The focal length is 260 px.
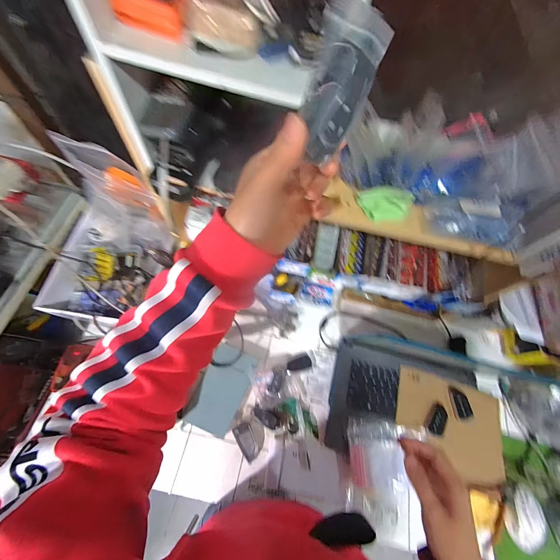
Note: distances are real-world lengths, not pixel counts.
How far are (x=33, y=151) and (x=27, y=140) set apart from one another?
0.074 ft

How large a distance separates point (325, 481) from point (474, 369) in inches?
17.05

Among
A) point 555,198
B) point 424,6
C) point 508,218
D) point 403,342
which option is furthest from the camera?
point 424,6

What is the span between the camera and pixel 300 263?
0.569m

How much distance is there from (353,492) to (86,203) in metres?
0.814

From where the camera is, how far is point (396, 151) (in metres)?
0.408

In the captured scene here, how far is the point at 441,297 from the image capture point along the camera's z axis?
1.803 ft

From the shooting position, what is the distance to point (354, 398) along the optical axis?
1.877 feet

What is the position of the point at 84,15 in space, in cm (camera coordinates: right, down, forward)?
(-18.2, -24.7, 25.7)

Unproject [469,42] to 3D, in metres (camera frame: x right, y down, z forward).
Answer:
(0.499, -0.622, 0.700)

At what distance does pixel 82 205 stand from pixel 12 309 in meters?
0.242

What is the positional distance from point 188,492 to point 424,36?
4.328ft

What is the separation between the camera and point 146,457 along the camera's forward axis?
0.225 meters

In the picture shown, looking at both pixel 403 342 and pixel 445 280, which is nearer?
pixel 445 280

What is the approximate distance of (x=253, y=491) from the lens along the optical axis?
1.635 feet

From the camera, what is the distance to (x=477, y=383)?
613 millimetres

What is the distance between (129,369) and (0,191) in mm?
554

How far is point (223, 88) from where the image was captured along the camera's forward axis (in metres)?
0.285

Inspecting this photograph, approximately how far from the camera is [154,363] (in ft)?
0.698

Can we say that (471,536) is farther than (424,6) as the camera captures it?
No

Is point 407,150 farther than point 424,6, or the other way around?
point 424,6

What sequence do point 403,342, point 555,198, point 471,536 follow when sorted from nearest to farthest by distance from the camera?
point 471,536, point 555,198, point 403,342

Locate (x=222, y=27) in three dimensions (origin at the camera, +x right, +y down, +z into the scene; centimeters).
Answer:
(-6.0, -26.1, 28.2)
